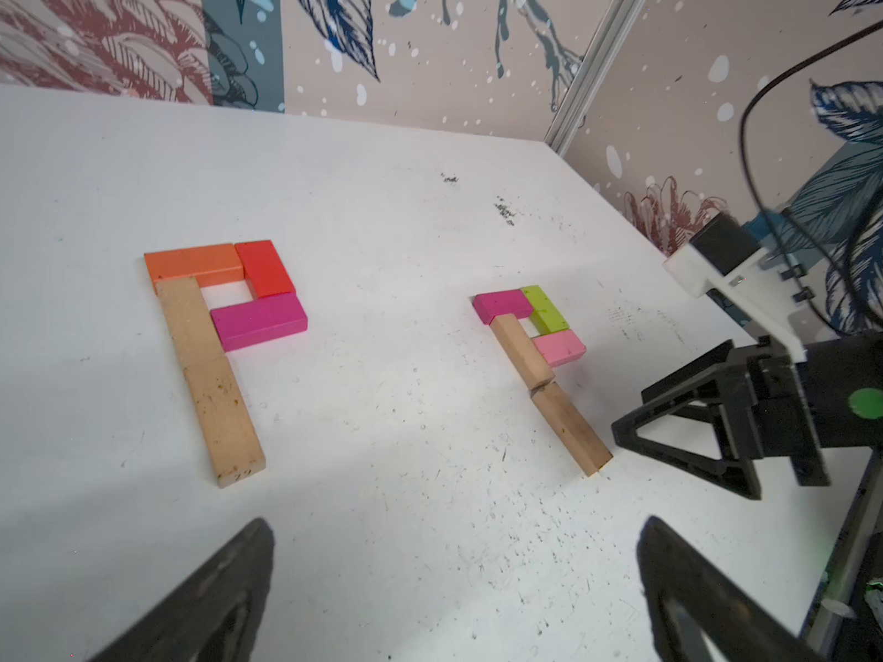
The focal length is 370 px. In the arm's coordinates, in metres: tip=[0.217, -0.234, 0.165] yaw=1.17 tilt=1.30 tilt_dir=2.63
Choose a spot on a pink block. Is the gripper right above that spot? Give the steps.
Pink block: pixel (269, 318)
Where the gripper would land: (354, 639)
Offset right in the picture ≈ -0.099 m
Offset up in the picture ≈ 0.171 m
Picture right, in the arm's axes = (cos(yaw), sin(yaw)) = (cos(1.17), sin(1.17)) = (0.390, 0.921)
Picture up, in the arm's axes = (-sin(yaw), cos(yaw)) = (-0.921, 0.390)
Move = offset right · picture right + offset up · picture up = -0.099 · (0.390, 0.921) + 0.171 · (-0.921, 0.390) = (-0.196, -0.024) m
Goal = tip + move = (0.217, -0.234) + (-0.196, -0.024) = (0.021, -0.258) m
Distance to move = √((-0.196)² + (-0.024)²) = 0.197 m
Lined up (within 0.02 m)? 0.197 ≥ 0.02, so no
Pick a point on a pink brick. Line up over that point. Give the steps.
Pink brick: pixel (508, 302)
Where the gripper would land: (354, 639)
Offset right in the picture ≈ 0.108 m
Offset up in the picture ≈ 0.263 m
Picture right, in the arm's axes = (cos(yaw), sin(yaw)) = (cos(1.17), sin(1.17)) = (0.390, 0.921)
Picture up, in the arm's axes = (-sin(yaw), cos(yaw)) = (-0.921, 0.390)
Move = offset right · picture right + offset up · picture up = 0.108 · (0.390, 0.921) + 0.263 · (-0.921, 0.390) = (-0.200, 0.202) m
Goal = tip + move = (0.217, -0.234) + (-0.200, 0.202) = (0.017, -0.032) m
Distance to move = √((-0.200)² + 0.202²) = 0.284 m
Lined up before moving (within 0.02 m)? 0.284 ≥ 0.02, so no
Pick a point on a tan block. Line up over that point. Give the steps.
Tan block: pixel (585, 447)
Where the gripper would land: (354, 639)
Offset right in the picture ≈ 0.164 m
Offset up in the picture ≈ 0.121 m
Picture right, in the arm's axes = (cos(yaw), sin(yaw)) = (cos(1.17), sin(1.17)) = (0.390, 0.921)
Picture up, in the arm's axes = (-sin(yaw), cos(yaw)) = (-0.921, 0.390)
Move = offset right · picture right + offset up · picture up = 0.164 · (0.390, 0.921) + 0.121 · (-0.921, 0.390) = (-0.047, 0.198) m
Goal = tip + move = (0.217, -0.234) + (-0.047, 0.198) = (0.170, -0.036) m
Distance to move = √((-0.047)² + 0.198²) = 0.204 m
Lined up before moving (within 0.02 m)? 0.204 ≥ 0.02, so no
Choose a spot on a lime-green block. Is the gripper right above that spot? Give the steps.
Lime-green block: pixel (549, 320)
Where the gripper would land: (354, 639)
Offset right in the picture ≈ 0.154 m
Offset up in the picture ≈ 0.253 m
Picture right, in the arm's axes = (cos(yaw), sin(yaw)) = (cos(1.17), sin(1.17)) = (0.390, 0.921)
Picture up, in the arm's axes = (-sin(yaw), cos(yaw)) = (-0.921, 0.390)
Move = offset right · picture right + offset up · picture up = 0.154 · (0.390, 0.921) + 0.253 · (-0.921, 0.390) = (-0.173, 0.241) m
Goal = tip + move = (0.217, -0.234) + (-0.173, 0.241) = (0.044, 0.007) m
Distance to move = √((-0.173)² + 0.241²) = 0.297 m
Lined up (within 0.02 m)? 0.297 ≥ 0.02, so no
